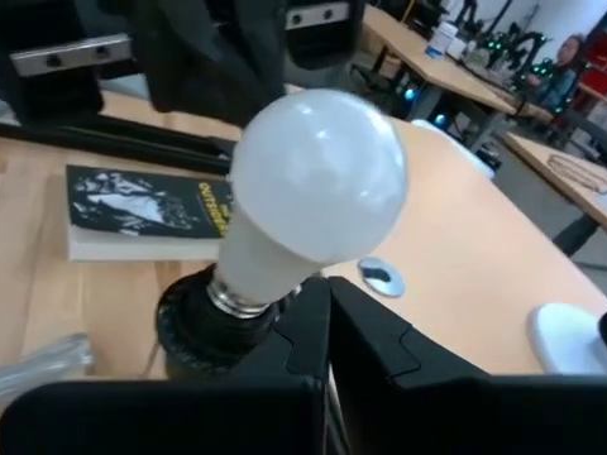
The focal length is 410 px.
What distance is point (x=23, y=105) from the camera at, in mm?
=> 167 mm.
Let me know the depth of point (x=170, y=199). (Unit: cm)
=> 49.1 cm.
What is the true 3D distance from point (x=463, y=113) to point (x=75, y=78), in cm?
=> 297.3 cm.
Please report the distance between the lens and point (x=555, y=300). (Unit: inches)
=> 30.7 in.
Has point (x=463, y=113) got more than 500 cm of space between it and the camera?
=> Nope.
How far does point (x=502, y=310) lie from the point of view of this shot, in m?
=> 0.669 m.
